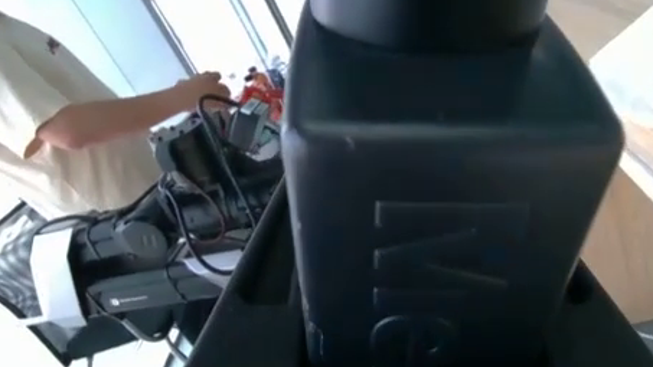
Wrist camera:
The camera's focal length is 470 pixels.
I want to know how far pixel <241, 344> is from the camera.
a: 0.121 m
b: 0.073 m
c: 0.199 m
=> b
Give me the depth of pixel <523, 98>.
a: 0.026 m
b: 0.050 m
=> b
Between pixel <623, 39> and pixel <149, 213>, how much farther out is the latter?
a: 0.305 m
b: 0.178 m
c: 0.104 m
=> c
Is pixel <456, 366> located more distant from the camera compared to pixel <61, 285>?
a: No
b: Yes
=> a
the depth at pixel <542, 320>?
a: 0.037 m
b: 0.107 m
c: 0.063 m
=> c
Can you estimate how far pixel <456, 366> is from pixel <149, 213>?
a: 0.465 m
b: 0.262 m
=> a
